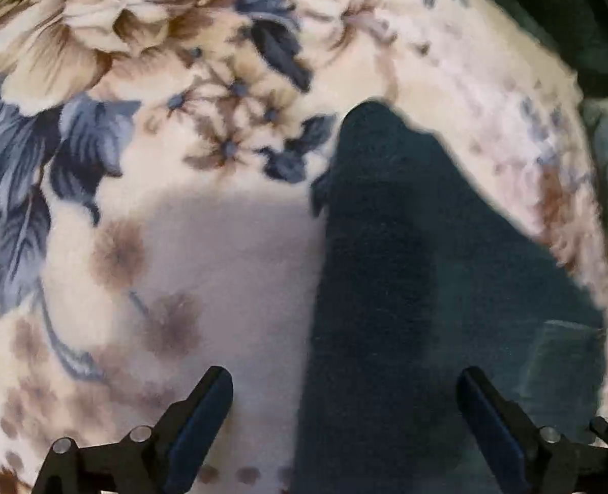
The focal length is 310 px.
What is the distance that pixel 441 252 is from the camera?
0.566 ft

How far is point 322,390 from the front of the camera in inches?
5.62

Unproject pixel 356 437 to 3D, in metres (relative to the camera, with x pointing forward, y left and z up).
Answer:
(0.136, -0.025, -0.096)

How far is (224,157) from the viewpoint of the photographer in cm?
15.1

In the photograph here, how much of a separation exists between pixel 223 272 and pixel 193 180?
0.154 feet

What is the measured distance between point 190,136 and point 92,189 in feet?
0.181

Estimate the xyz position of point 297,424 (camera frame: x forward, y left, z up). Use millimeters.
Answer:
(138, 5, -88)

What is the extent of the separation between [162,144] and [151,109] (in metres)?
0.023

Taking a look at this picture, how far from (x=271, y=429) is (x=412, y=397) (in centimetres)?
7.6

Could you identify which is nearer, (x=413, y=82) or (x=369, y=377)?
(x=369, y=377)

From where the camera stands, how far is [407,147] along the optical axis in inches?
7.35

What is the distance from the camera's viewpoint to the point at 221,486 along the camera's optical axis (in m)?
0.119

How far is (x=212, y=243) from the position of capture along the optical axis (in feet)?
0.471

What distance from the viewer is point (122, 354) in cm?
11.7

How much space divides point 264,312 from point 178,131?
0.101m

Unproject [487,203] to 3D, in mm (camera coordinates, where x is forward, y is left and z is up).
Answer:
(200, -132, 35)

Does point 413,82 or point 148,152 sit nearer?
point 148,152

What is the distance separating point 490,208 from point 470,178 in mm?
29

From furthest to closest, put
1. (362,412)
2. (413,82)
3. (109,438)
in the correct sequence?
1. (413,82)
2. (362,412)
3. (109,438)

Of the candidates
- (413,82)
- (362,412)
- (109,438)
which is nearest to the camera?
(109,438)

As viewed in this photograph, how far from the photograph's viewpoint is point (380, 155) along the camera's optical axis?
17.9cm

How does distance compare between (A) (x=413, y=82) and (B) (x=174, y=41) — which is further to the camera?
(A) (x=413, y=82)

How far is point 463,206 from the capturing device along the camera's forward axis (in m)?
0.188
